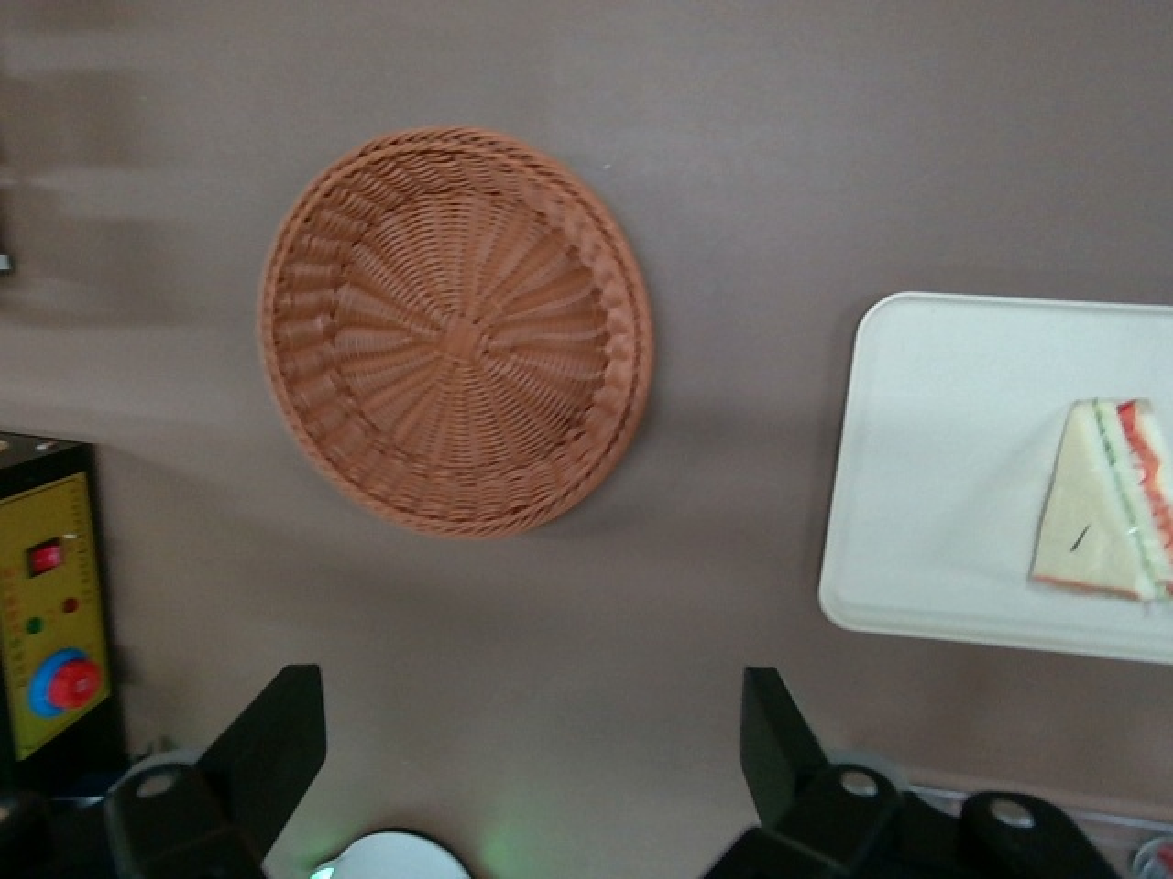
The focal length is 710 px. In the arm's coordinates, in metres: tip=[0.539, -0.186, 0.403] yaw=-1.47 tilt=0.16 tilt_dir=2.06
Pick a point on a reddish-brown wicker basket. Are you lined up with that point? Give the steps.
Reddish-brown wicker basket: at (459, 321)
Spot straight below the gripper: (650, 400)
Error right in the picture ≈ -0.146 m
Error up in the picture ≈ 0.061 m
Picture right, in the arm's axes = (cos(yaw), sin(yaw)) = (cos(-1.47), sin(-1.47)) = (0.101, -0.995)
Picture up, in the arm's axes = (-sin(yaw), cos(yaw)) = (0.995, 0.101)
Move = error right × picture right + error up × picture up = -0.146 × (0.101, -0.995) + 0.061 × (0.995, 0.101) = (0.046, 0.151) m
New position = tip + move = (0.539, -0.186) + (0.046, 0.151) = (0.585, -0.035) m
Length of the move = √(0.046² + 0.151²) = 0.158 m
Lined up (within 0.02 m)? 0.158 ≥ 0.02, so no
